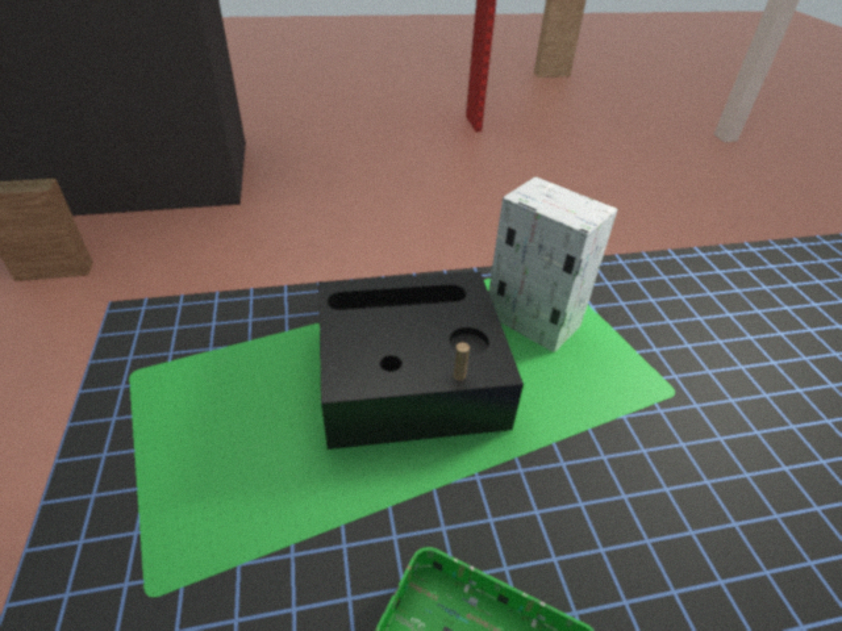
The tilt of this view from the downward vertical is 48 degrees.
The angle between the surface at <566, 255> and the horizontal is 90 degrees.
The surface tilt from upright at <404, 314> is 90 degrees.
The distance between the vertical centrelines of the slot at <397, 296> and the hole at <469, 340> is 3.5 inches.
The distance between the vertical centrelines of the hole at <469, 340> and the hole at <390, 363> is 3.0 inches.
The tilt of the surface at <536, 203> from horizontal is 1 degree.
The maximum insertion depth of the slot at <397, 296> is 0.8 inches.
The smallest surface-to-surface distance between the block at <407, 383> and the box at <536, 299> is 0.5 inches.
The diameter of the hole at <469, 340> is 1.4 inches.
